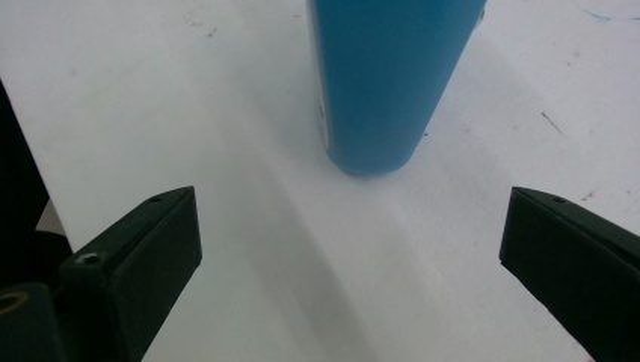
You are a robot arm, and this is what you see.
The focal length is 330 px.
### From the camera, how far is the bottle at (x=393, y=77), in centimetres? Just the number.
8.9

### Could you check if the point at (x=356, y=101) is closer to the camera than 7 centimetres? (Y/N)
N.

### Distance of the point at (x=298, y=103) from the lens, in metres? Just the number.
0.180

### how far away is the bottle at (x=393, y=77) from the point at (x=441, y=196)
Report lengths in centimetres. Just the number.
8.9

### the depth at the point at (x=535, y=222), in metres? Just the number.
0.083

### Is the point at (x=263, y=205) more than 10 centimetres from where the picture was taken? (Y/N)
Y.

